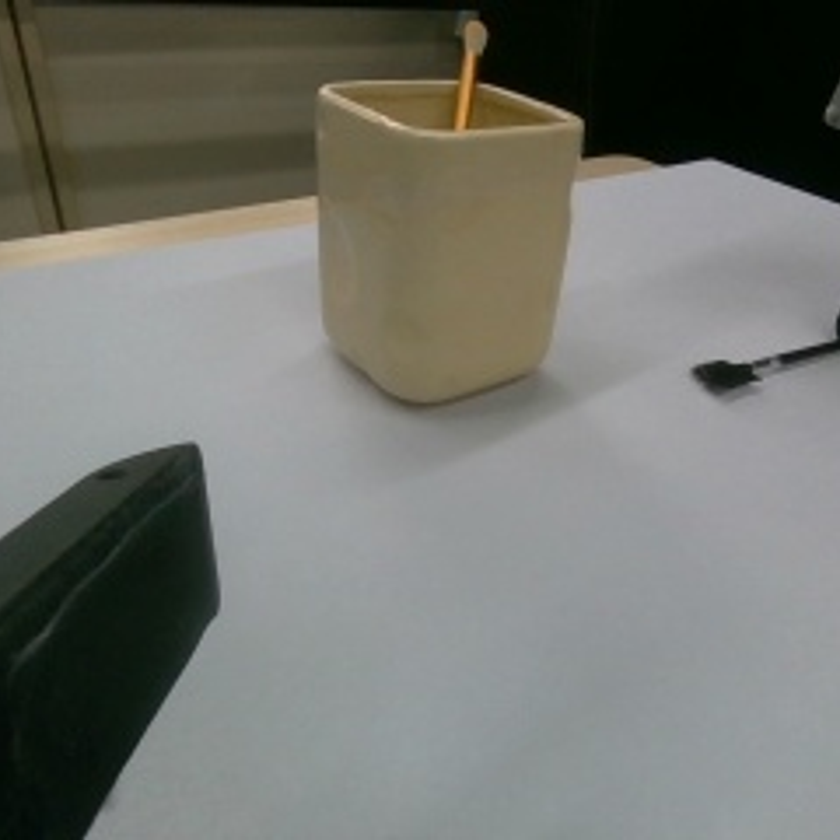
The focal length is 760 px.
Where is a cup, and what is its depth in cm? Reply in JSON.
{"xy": [449, 236], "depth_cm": 26.3}
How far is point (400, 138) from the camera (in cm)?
24.7
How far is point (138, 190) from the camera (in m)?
1.420
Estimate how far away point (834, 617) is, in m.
0.237
